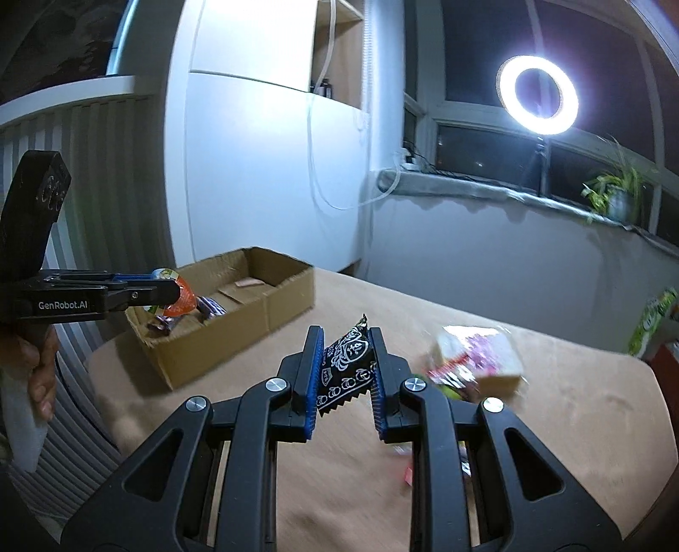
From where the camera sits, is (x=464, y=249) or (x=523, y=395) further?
(x=464, y=249)

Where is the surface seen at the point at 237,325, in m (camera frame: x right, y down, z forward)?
(-0.116, 0.065, 0.275)

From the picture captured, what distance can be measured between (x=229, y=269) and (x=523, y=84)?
0.968 meters

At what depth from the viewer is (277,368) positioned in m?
0.273

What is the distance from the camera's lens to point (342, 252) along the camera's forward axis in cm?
85.4

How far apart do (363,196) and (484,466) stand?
2.863 ft

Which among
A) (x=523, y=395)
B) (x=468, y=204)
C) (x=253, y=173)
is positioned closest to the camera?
(x=523, y=395)

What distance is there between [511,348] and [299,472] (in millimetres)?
266

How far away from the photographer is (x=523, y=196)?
1.971 ft

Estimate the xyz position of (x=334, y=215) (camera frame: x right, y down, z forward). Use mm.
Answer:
(-18, -154, 761)

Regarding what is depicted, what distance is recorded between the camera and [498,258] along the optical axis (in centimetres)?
69.5

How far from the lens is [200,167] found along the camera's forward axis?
0.372m

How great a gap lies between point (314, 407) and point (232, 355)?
24.1cm

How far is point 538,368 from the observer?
258 mm

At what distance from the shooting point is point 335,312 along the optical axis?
0.391 meters

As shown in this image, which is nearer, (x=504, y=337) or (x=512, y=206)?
(x=504, y=337)

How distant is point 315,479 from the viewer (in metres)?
0.154

